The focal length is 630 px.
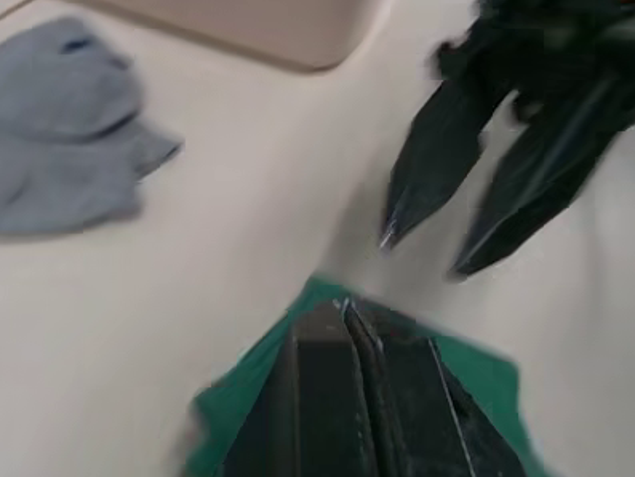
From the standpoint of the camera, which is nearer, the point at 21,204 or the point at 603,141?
the point at 603,141

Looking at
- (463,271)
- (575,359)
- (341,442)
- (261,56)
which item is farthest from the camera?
(261,56)

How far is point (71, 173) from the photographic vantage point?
26.3 centimetres

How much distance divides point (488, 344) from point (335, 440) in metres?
0.194

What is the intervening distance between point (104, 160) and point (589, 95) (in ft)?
0.636

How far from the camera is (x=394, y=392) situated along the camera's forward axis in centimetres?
6.7

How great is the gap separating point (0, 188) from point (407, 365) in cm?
23.2

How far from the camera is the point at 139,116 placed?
1.002ft

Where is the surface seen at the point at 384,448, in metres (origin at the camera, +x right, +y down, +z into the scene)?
(0.007, 0.021, 0.062)

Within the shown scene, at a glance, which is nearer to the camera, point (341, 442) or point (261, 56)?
point (341, 442)

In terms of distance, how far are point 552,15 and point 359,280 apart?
0.400 ft

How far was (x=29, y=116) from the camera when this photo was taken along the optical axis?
273 millimetres

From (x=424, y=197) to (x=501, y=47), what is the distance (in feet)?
0.163

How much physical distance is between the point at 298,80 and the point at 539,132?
0.709 feet

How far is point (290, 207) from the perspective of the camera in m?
0.287

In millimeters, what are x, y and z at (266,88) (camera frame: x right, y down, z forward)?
(-29, -84, 355)

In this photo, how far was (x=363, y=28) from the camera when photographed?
15.01 inches

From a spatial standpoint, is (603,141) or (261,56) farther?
(261,56)

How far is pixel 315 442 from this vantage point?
61mm

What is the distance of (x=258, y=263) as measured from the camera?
0.258m

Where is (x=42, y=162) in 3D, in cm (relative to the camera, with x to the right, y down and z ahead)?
(-11.8, -3.3, 26.4)

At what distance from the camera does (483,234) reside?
0.164 metres

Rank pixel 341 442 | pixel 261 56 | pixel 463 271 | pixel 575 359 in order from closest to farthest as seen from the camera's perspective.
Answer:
pixel 341 442 < pixel 463 271 < pixel 575 359 < pixel 261 56
